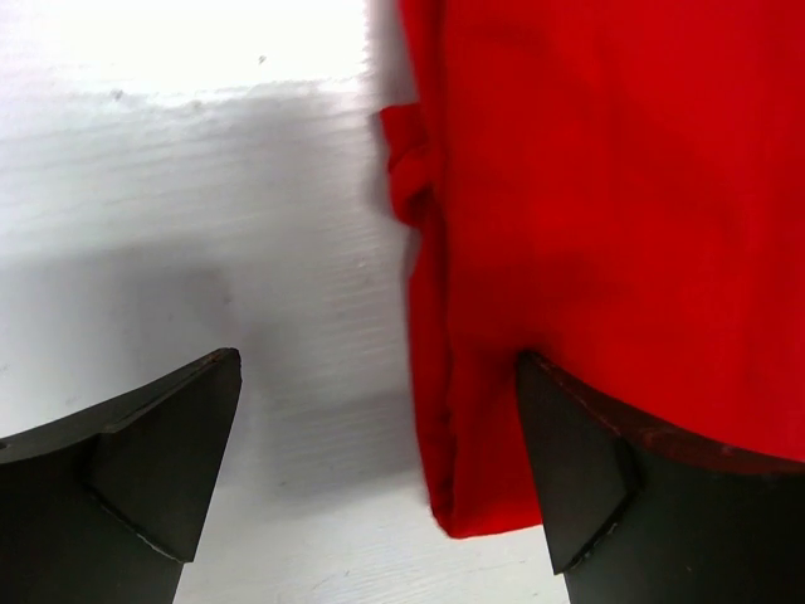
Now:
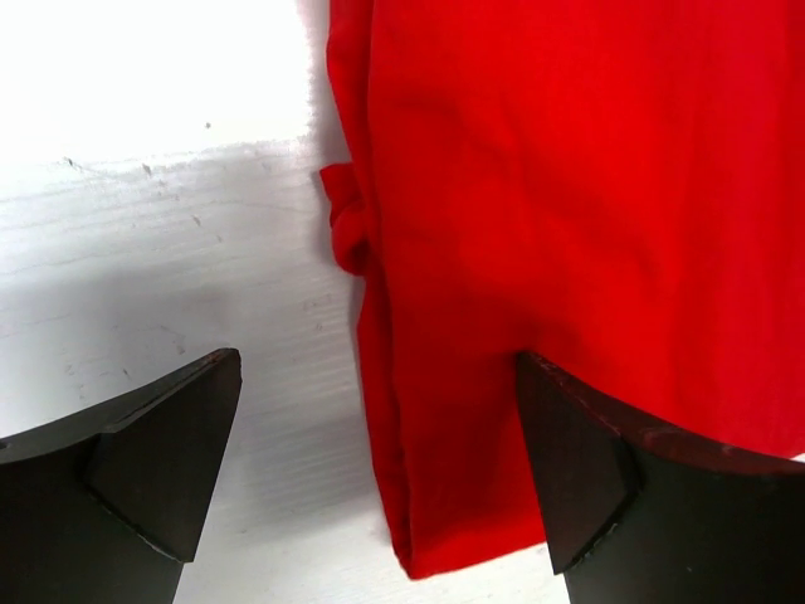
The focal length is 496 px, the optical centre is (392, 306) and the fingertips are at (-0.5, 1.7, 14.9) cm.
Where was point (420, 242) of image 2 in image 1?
[485, 192]
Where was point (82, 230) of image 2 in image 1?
[127, 171]
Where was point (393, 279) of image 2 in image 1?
[452, 232]
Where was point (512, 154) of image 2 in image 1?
[600, 94]
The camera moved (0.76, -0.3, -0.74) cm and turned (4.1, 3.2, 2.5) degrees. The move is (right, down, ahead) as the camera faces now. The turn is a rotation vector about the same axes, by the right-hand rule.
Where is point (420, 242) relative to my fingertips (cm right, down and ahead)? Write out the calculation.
Same point in image 1: (485, 192)
Lens distortion: small
Without the rotation = (485, 192) rotated by (-4.1, -3.2, -2.5) degrees = (451, 226)
Disparity in x = 451 − 420 = 31 px
Pixels from centre = 451 − 392 = 59 px
Depth = (focal length × move right − pixels from centre × move ahead) ÷ disparity = (496 × 0.76 − 59 × (-0.74)) ÷ 31 = (376.96 − (-43.66)) ÷ 31 = 420.62 ÷ 31 = 13.6 cm
Right of the camera = (x − centre x) × depth ÷ focal length = (420 − 392) × 13.6 ÷ 496 = 0.8 cm
Down from the camera = (y − centre y) × depth ÷ focal length = (242 − 306) × 13.6 ÷ 496 = -1.8 cm
Offset = (right, down, depth) − fingertips = (0.8, -1.8, 13.6) − (-0.5, 1.7, 14.9) = (1.3, -3.5, -1.3) cm
Would the fingertips close on that exact spot? no
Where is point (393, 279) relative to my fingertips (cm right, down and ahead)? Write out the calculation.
Same point in image 1: (452, 232)
Lens distortion: small
Without the rotation = (452, 232) rotated by (-4.1, -3.2, -2.5) degrees = (421, 266)
Disparity in x = 421 − 393 = 28 px
Pixels from centre = 421 − 392 = 29 px
Depth = (focal length × move right − pixels from centre × move ahead) ÷ disparity = (496 × 0.76 − 29 × (-0.74)) ÷ 28 = (376.96 − (-21.46)) ÷ 28 = 398.42 ÷ 28 = 14.2 cm
Right of the camera = (x − centre x) × depth ÷ focal length = (393 − 392) × 14.2 ÷ 496 = 0.0 cm
Down from the camera = (y − centre y) × depth ÷ focal length = (279 − 306) × 14.2 ÷ 496 = -0.8 cm
Offset = (right, down, depth) − fingertips = (0.0, -0.8, 14.2) − (-0.5, 1.7, 14.9) = (0.5, -2.5, -0.7) cm
Would the fingertips close on that exact spot? no
